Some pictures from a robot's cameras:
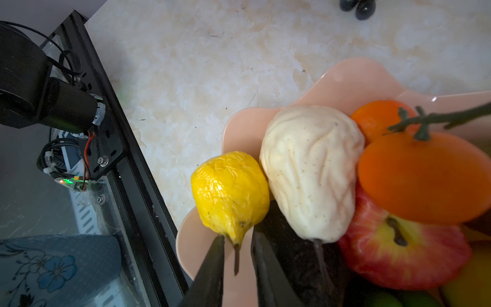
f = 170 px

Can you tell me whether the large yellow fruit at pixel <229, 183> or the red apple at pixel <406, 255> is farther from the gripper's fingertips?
the red apple
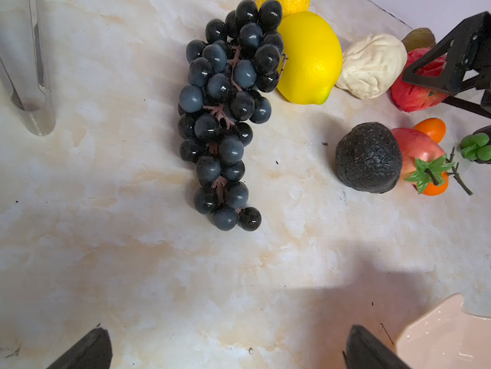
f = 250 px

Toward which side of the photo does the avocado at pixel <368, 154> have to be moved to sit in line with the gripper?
left
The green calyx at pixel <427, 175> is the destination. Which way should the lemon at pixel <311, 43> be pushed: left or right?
right
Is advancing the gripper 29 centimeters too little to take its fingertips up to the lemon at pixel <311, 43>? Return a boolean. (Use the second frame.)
false
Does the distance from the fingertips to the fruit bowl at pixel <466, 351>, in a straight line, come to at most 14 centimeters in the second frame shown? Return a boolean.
false
